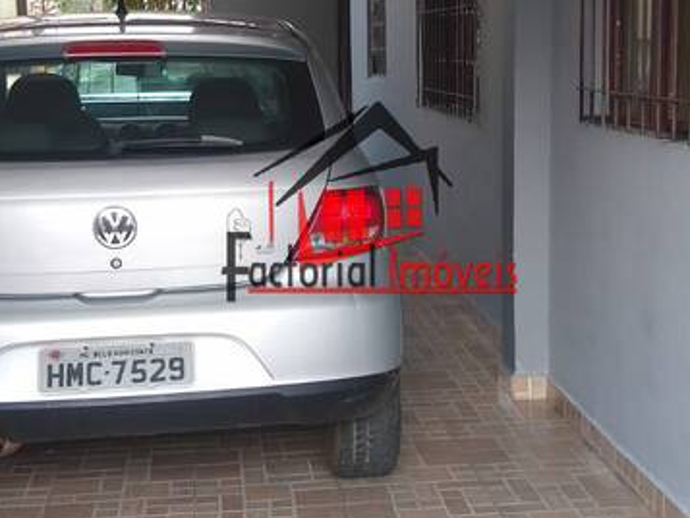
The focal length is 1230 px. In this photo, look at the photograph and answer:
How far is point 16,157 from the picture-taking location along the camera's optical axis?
350cm

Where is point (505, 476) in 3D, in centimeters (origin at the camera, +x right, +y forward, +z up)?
(54, 418, -73)

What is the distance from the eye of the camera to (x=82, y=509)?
156 inches

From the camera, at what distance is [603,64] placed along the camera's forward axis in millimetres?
4226

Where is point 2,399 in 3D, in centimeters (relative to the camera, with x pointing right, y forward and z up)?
(-93, 340, -38)

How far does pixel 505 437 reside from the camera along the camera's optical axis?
4.56 metres

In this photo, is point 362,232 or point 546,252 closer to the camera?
point 362,232

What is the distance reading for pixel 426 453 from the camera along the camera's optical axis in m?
4.42

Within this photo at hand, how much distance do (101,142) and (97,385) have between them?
71cm

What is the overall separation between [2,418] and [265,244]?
0.87 meters

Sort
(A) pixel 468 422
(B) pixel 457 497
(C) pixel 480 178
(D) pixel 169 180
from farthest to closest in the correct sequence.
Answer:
1. (C) pixel 480 178
2. (A) pixel 468 422
3. (B) pixel 457 497
4. (D) pixel 169 180

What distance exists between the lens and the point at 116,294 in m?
3.40

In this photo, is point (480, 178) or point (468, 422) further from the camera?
point (480, 178)

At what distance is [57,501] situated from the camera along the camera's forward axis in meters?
4.03

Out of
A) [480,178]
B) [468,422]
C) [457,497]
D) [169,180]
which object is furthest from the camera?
[480,178]

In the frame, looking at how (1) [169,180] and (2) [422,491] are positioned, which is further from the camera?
(2) [422,491]

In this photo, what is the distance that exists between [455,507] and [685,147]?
1341 mm

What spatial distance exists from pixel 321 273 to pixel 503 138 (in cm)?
256

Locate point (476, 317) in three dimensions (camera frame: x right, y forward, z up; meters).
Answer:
(0.69, 6.49, -0.31)

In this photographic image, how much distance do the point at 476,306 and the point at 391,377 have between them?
2968 millimetres

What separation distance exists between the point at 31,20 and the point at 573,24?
75.9 inches

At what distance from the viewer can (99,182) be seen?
337 centimetres

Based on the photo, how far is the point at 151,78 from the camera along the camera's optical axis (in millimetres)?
4282
